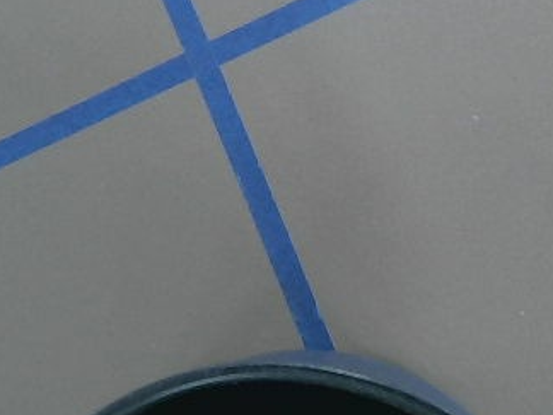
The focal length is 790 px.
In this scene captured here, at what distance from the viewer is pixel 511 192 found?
0.276 metres

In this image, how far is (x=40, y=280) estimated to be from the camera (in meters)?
0.300

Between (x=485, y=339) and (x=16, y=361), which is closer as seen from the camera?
(x=485, y=339)

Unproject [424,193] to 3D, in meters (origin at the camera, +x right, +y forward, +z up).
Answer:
(0.052, 0.281, 0.005)

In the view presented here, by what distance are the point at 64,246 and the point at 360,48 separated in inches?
5.26

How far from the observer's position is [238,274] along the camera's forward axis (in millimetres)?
289

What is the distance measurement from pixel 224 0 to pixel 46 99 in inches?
3.08

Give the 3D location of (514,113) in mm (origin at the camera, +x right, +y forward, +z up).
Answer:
(83, 278, 33)

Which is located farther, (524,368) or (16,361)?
(16,361)

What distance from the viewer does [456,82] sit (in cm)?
28.1

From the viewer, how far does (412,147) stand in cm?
28.2

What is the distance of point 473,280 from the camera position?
0.276m

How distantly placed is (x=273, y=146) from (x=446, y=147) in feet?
0.203

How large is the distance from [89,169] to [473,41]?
0.149 meters

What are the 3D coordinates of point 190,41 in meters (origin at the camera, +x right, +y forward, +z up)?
(-0.032, 0.297, 0.062)

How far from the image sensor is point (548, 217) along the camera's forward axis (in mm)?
274

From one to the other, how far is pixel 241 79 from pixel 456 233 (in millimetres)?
96

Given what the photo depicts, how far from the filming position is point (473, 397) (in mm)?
274

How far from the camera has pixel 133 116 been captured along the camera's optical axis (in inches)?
11.76

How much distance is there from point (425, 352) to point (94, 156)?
0.143 m

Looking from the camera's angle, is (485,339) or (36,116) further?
(36,116)
